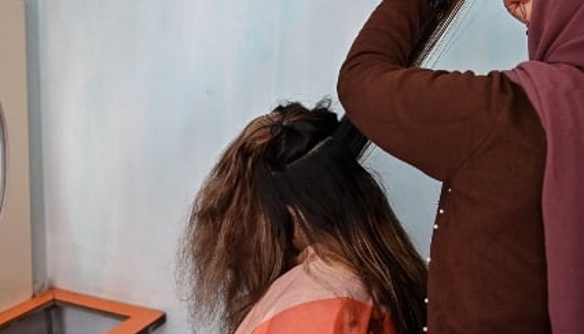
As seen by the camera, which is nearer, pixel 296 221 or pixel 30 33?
pixel 296 221

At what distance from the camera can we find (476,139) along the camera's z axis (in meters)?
0.60

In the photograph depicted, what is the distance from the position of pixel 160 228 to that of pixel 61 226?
319 mm

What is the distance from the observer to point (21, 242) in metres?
1.64

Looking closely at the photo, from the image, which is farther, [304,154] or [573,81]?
[304,154]

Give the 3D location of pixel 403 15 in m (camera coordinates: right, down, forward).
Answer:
(0.13, -0.17, 0.73)

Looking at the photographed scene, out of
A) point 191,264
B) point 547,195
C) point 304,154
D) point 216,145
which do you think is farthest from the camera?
point 216,145

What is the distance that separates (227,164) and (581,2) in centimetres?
52

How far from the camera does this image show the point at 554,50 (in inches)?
24.8

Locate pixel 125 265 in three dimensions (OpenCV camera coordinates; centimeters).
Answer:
(-44, 26, 169)

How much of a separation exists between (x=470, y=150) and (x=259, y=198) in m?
0.38

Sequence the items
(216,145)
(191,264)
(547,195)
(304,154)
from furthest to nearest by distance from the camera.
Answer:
(216,145), (191,264), (304,154), (547,195)

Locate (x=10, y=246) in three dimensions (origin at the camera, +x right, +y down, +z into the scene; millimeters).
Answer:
(-720, 203, 1602)

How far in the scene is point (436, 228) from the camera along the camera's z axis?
2.30ft

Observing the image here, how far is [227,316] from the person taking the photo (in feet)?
3.42

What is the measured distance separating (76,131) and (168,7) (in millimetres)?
435

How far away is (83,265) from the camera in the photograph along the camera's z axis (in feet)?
5.72

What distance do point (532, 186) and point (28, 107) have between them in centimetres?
139

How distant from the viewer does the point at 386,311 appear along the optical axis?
2.87 feet

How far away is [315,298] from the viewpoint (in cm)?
84

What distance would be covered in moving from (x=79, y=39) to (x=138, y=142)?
1.01 feet

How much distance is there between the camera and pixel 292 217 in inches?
35.4
